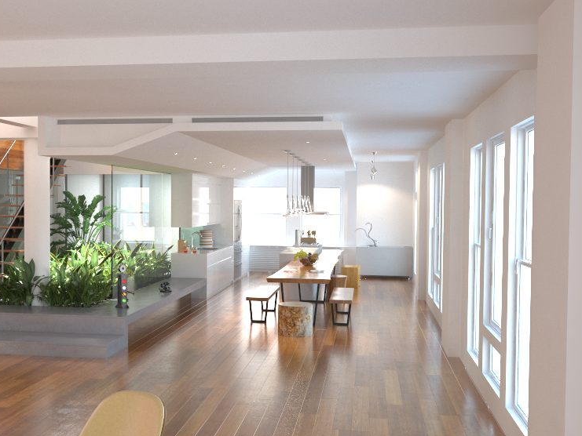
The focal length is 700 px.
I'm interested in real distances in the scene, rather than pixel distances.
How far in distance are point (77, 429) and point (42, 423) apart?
327mm

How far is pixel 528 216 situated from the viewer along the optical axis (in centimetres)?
522

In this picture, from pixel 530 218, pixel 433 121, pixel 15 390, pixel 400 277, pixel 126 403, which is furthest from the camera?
pixel 400 277

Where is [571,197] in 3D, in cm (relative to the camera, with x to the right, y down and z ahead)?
(130, -10, 332)

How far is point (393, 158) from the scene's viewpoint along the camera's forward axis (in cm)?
1483

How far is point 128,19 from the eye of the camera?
156 inches

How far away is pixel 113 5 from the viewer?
12.1ft

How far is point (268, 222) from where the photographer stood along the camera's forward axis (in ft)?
57.8

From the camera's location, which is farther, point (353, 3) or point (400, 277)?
point (400, 277)

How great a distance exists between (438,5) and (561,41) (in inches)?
25.5

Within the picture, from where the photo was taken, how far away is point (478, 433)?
5.39m

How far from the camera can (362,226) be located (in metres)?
16.7

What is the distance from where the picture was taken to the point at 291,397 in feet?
20.5

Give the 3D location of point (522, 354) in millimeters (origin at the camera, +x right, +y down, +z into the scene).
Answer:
(1690, 996, 5176)

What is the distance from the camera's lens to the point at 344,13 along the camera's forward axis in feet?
12.7

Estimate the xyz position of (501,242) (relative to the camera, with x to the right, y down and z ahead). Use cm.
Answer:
(179, 21, 605)

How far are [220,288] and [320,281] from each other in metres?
4.62

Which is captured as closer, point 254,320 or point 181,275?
point 254,320

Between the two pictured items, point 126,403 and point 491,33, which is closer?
point 126,403

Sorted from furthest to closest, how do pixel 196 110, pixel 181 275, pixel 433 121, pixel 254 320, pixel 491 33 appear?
pixel 181 275 → pixel 254 320 → pixel 433 121 → pixel 196 110 → pixel 491 33

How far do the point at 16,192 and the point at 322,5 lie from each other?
31.0 ft

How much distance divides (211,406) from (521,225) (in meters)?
2.93

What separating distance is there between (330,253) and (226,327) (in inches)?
199
